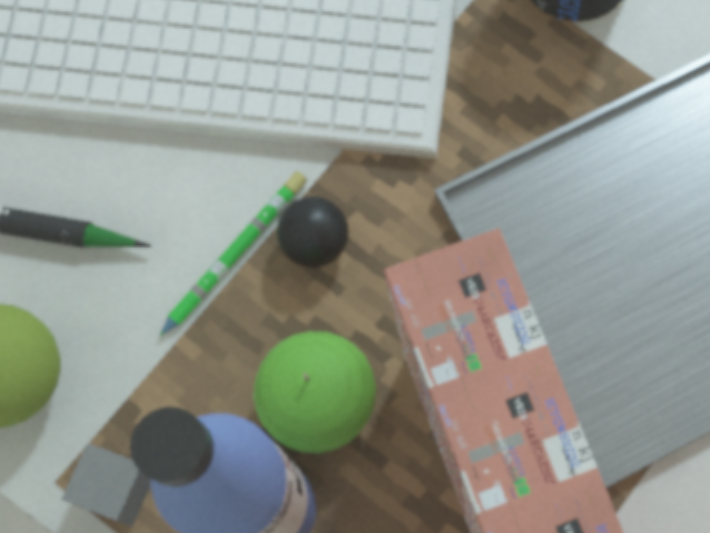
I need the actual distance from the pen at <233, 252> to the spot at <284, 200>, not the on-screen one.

4.5 centimetres.

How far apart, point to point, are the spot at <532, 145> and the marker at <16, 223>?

31.4 centimetres.

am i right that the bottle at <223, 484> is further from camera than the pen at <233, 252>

No.

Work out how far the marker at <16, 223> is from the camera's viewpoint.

77.7 centimetres.

